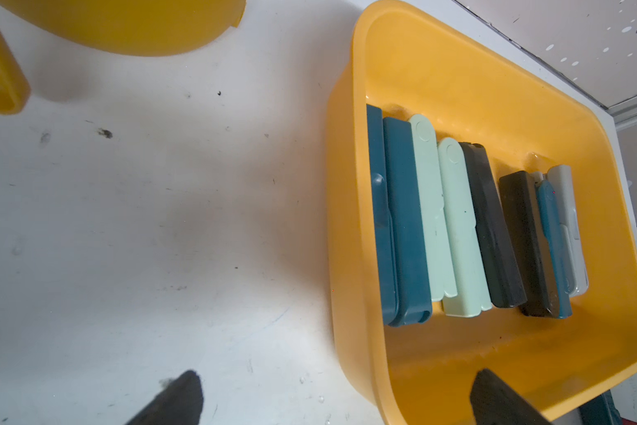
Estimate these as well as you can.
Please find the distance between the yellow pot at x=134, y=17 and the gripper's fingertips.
175 millimetres
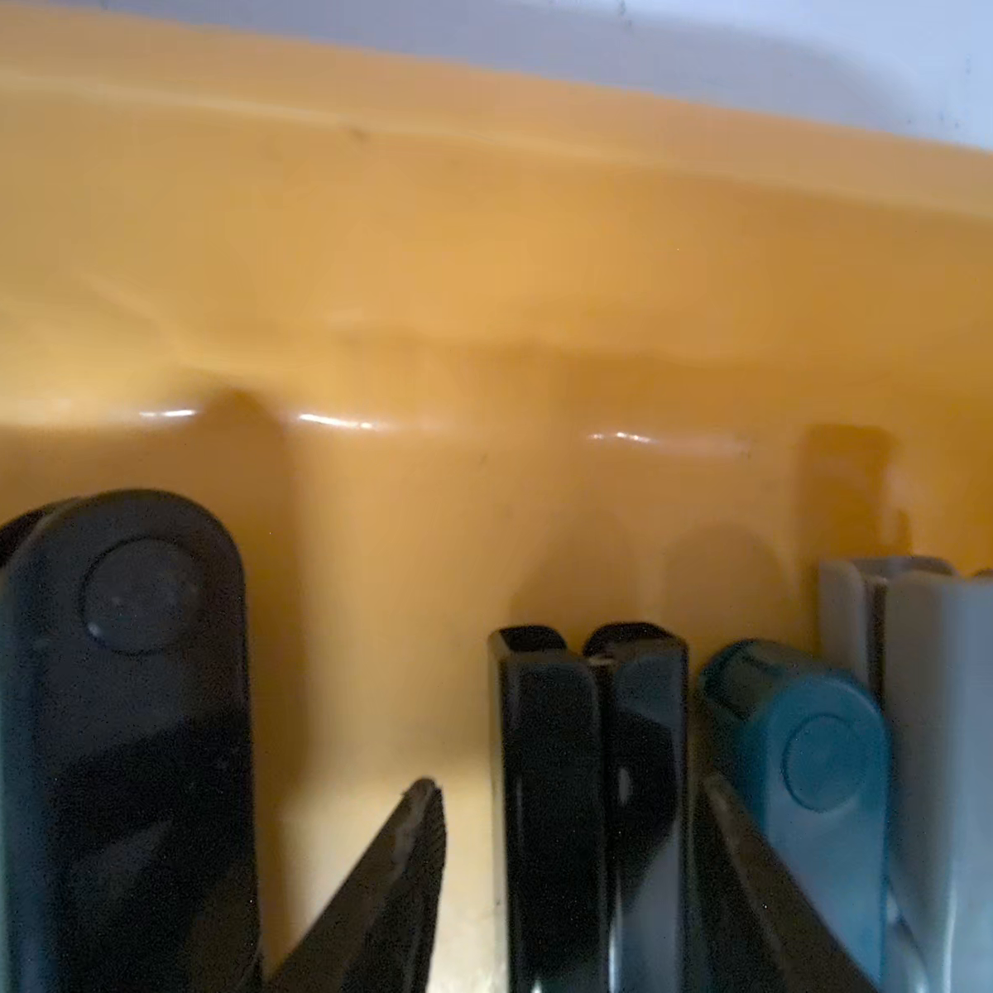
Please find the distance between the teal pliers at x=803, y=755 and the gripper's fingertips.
43 millimetres
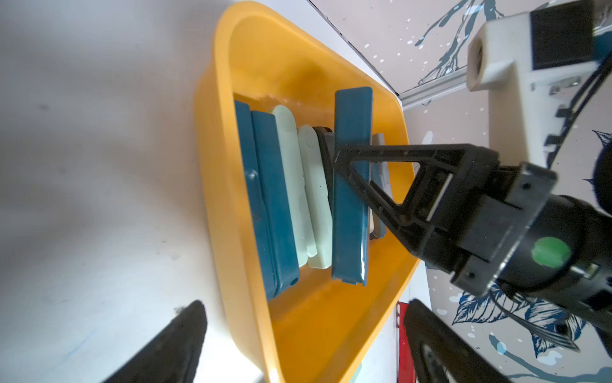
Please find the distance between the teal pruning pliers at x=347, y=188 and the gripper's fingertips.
88 millimetres
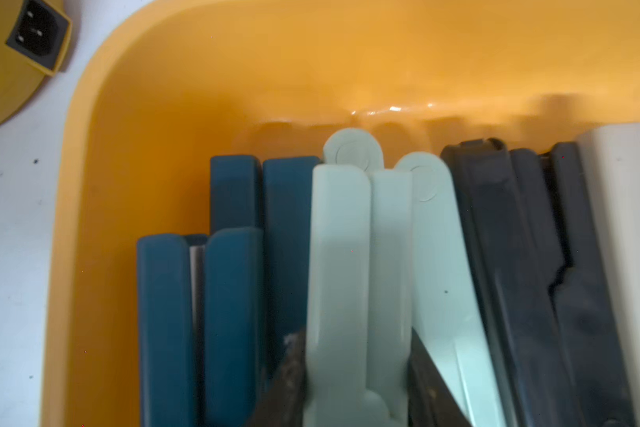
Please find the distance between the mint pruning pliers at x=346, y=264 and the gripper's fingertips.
37 millimetres
